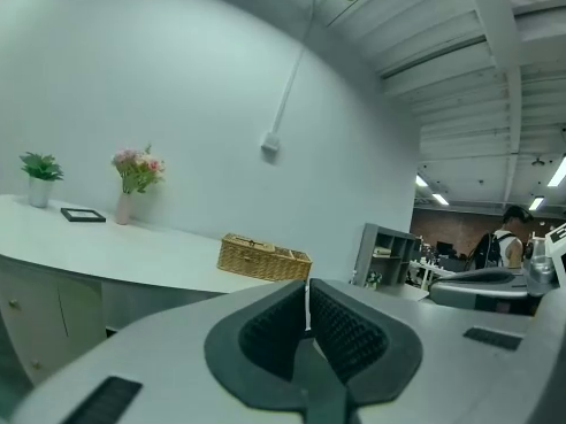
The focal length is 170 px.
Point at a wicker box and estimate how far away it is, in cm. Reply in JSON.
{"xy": [265, 261], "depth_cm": 54.7}
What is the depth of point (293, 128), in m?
1.119
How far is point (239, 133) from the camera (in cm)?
92.3
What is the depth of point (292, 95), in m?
1.104
